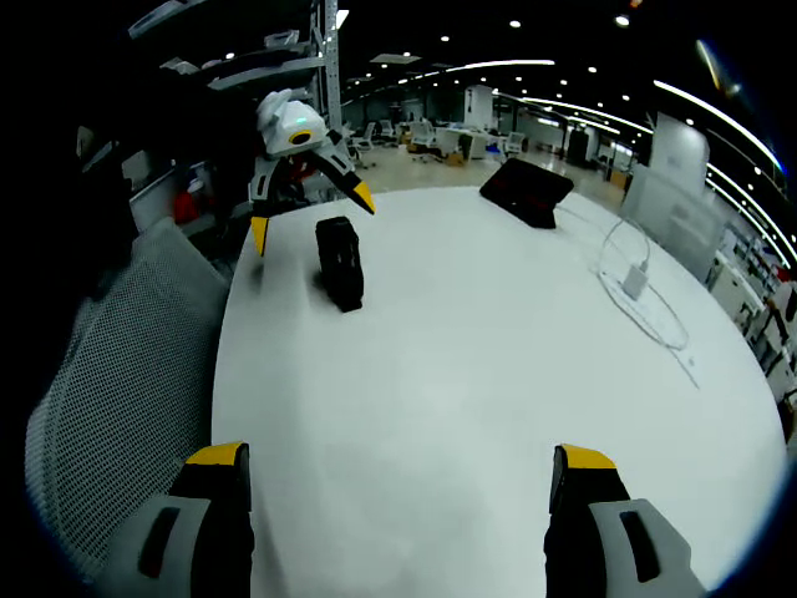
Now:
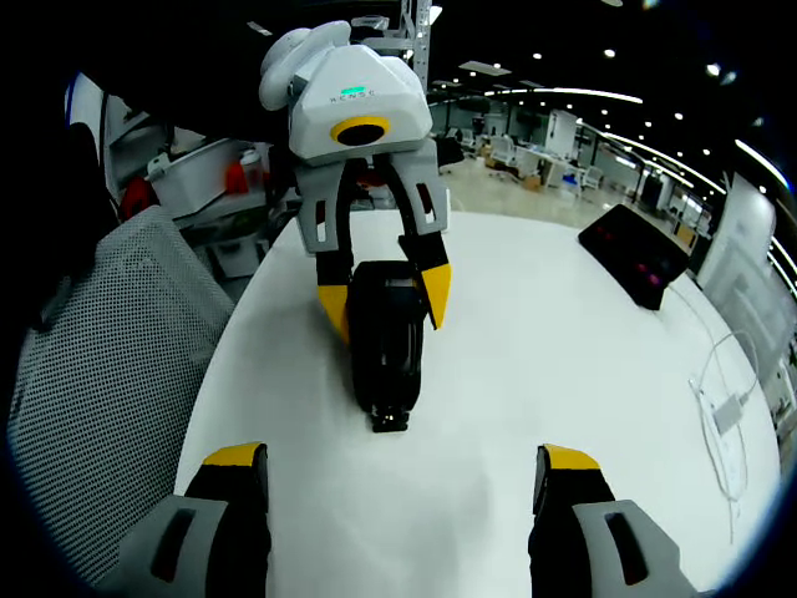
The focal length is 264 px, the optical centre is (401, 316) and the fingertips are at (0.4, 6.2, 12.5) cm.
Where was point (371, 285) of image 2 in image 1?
[326, 229]
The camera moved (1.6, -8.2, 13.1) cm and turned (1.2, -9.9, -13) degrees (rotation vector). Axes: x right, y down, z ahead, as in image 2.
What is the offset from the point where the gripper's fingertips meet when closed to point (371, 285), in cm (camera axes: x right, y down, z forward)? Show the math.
Match in image 1: (326, 229)
Lens distortion: too large to triangulate
Depth by eye ≈ 14.9 cm
Right of the camera = (x − centre x) × depth / focal length = (371 − 401) × 14.9 / 264 = -1.7 cm
Down from the camera = (y − centre y) × depth / focal length = (285 − 316) × 14.9 / 264 = -1.7 cm
Offset = (right, down, depth) − fingertips = (-1.7, -1.7, 14.9) − (0.4, 6.2, 12.5) = (-2.1, -7.9, 2.4) cm
Would the fingertips close on that exact spot? no
